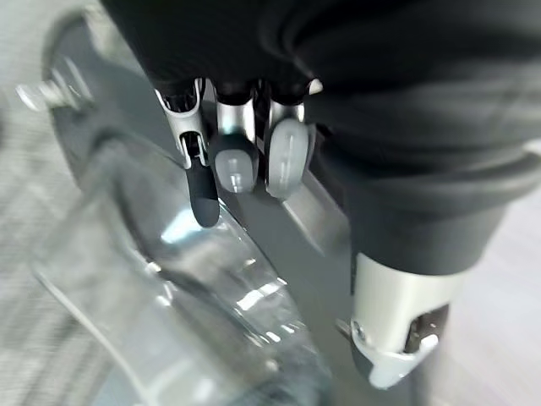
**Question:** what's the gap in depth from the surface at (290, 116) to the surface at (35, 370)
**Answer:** 397 mm

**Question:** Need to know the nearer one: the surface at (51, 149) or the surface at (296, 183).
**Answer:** the surface at (296, 183)

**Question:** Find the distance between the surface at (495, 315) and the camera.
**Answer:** 676 mm

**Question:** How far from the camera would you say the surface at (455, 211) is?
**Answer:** 51 mm

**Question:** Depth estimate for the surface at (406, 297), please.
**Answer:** 62 mm

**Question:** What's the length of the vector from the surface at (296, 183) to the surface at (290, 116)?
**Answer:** 28 mm

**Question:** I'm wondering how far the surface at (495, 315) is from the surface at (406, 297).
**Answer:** 840 mm

